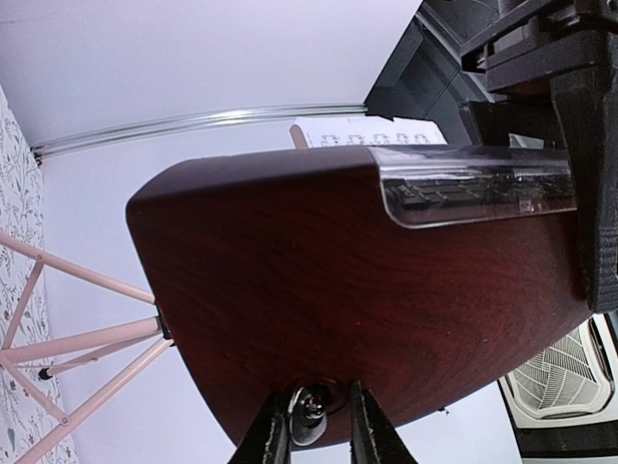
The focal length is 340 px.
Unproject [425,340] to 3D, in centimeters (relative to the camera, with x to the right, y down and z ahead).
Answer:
(3.2, 3.0, 8.8)

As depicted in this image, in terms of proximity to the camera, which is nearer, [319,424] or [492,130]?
[319,424]

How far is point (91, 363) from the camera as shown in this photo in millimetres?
524

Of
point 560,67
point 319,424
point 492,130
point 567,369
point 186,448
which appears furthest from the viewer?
point 567,369

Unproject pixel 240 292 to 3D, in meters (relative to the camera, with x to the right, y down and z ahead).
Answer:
(-0.017, 0.015, 0.081)

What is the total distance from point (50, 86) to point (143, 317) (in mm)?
528

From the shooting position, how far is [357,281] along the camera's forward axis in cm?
8.2

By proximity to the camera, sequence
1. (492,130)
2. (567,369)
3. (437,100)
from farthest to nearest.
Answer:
(437,100), (567,369), (492,130)

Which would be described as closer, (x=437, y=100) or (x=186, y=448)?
(x=186, y=448)

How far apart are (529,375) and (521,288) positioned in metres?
2.787

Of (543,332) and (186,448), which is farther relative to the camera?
(186,448)

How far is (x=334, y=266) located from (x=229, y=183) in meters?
0.031

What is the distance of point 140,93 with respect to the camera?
0.678m

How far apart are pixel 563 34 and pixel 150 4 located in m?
0.675

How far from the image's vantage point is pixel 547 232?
81mm

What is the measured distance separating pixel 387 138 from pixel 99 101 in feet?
2.076

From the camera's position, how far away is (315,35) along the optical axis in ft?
2.336

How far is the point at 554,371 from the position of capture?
6.136 feet

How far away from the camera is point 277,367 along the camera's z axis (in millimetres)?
88

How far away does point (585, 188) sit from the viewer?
7.2 centimetres

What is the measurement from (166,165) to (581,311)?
0.820m

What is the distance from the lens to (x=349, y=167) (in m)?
0.076

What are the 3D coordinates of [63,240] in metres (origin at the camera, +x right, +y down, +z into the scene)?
(-0.530, 0.019, 0.607)
